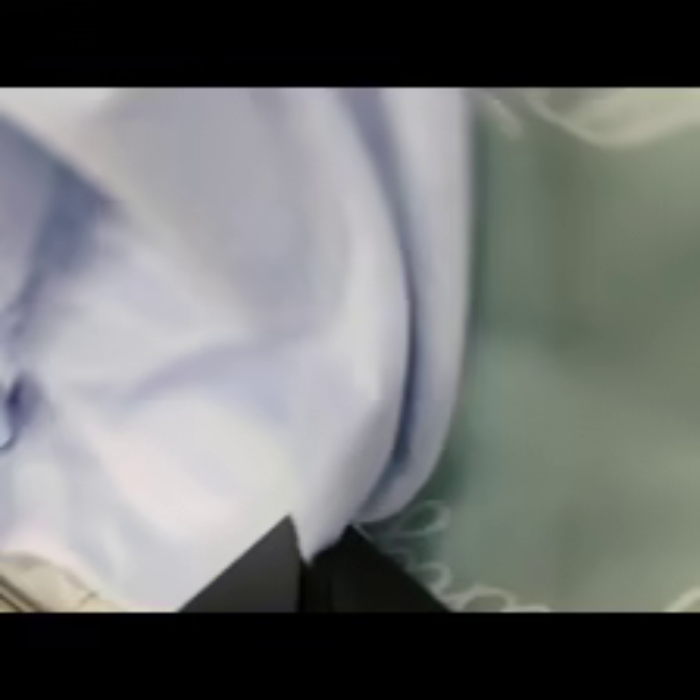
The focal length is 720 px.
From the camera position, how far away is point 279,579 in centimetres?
14.5

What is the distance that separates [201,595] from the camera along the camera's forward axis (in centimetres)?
13.7

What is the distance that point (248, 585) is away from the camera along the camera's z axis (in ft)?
0.46

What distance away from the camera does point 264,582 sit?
143 millimetres
